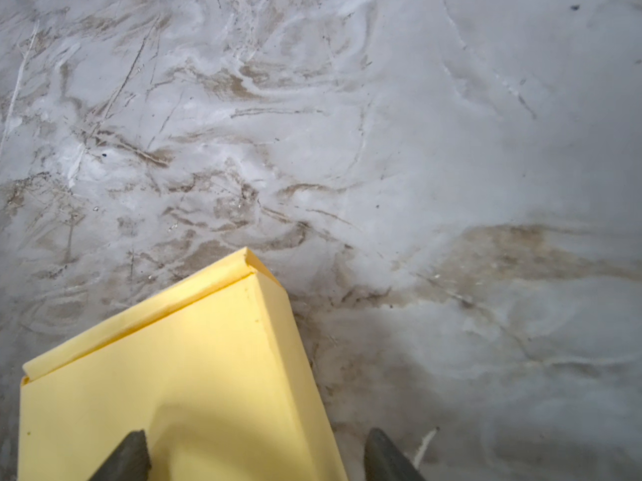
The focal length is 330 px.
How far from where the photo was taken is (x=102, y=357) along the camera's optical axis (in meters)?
0.101

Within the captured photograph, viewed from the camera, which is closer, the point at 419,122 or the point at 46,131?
the point at 419,122

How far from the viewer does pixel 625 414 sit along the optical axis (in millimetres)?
113

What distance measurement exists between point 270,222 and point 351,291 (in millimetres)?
49

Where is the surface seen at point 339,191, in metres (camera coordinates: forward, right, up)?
(0.159, 0.007, 0.021)

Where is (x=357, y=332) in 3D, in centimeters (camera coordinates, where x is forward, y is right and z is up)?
(13.4, 1.3, -3.4)

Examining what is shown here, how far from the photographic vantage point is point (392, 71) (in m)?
0.178

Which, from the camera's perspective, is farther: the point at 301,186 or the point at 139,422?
the point at 301,186

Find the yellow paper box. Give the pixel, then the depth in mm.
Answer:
(199, 376), 93 mm

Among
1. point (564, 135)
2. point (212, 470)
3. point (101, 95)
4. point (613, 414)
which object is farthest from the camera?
point (101, 95)

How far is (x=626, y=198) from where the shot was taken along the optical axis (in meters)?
0.136

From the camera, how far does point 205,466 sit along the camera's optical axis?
0.085 meters

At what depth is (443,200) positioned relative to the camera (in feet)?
0.486

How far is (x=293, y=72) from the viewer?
0.193 metres

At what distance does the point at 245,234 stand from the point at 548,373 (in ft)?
0.399

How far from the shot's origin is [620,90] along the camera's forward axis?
0.499 ft

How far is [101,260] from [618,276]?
22.3cm

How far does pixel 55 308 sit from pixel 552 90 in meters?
0.258
